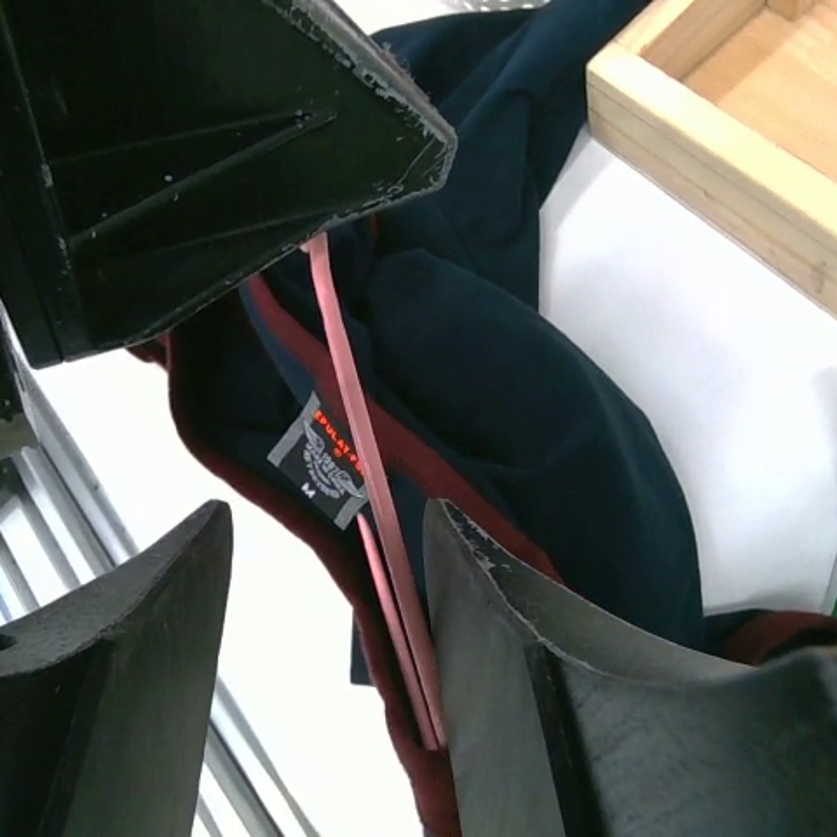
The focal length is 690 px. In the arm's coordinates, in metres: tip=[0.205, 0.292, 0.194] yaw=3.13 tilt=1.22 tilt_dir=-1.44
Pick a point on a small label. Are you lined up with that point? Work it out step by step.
Small label: at (314, 454)
Spot straight below the gripper: (470, 585)
Error right in the picture ~ -0.041 m
Error up in the picture ~ 0.043 m
Picture right, in the arm's axes = (cos(yaw), sin(yaw)) = (cos(3.13), sin(3.13)) = (-1.000, 0.012)
Picture up, in the arm's axes = (-sin(yaw), cos(yaw)) = (-0.012, -1.000)
Move = error right * picture right + error up * picture up = -0.041 * (-1.000, 0.012) + 0.043 * (-0.012, -1.000) = (0.040, -0.043) m
Goal = tip + move = (0.205, 0.292) + (0.040, -0.043) = (0.245, 0.249) m
Distance to move = sqrt(0.040**2 + (-0.043)**2) = 0.059 m
Lined up (within 0.02 m)? 0.059 >= 0.02, so no
